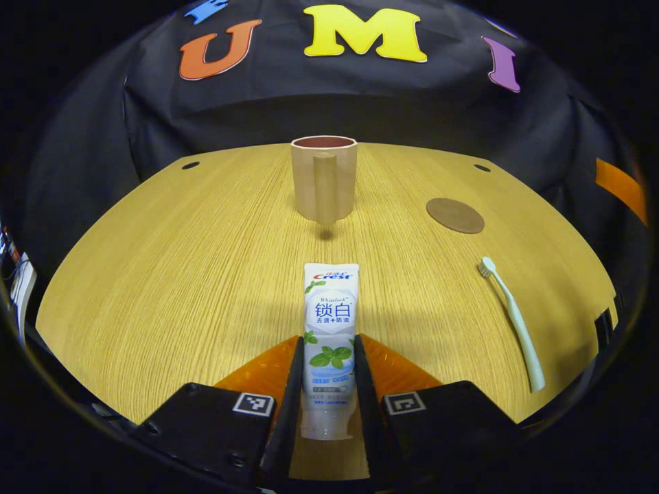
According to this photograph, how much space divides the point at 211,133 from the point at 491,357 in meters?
0.81

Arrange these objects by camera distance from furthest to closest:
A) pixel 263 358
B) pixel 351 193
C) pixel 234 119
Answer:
pixel 234 119
pixel 351 193
pixel 263 358

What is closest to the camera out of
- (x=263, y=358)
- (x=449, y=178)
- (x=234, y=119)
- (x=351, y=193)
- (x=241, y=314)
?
(x=263, y=358)

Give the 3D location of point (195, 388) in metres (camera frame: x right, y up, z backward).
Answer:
(-0.058, -0.069, -0.062)

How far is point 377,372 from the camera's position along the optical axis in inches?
3.75

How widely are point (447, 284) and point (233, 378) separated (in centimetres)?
19.1

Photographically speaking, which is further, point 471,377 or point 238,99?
point 238,99

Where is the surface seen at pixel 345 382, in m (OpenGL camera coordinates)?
(0.009, -0.089, -0.104)

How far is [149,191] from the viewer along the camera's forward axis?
0.36 m

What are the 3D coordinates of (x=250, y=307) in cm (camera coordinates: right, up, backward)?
(-6.6, -5.7, -16.7)

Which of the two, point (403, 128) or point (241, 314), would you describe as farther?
point (403, 128)

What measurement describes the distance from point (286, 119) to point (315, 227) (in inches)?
18.88

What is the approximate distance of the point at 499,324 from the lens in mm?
144

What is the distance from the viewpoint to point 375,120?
512mm

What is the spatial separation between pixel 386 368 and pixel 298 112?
2.135 ft

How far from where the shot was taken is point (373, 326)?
6.09 inches

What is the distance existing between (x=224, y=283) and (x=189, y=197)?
0.785 ft

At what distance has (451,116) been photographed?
0.47 m

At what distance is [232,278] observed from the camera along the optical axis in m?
0.19

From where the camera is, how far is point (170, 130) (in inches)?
18.50

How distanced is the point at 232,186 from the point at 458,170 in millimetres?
477

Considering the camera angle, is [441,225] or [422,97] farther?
[422,97]

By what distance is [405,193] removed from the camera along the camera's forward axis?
311 millimetres
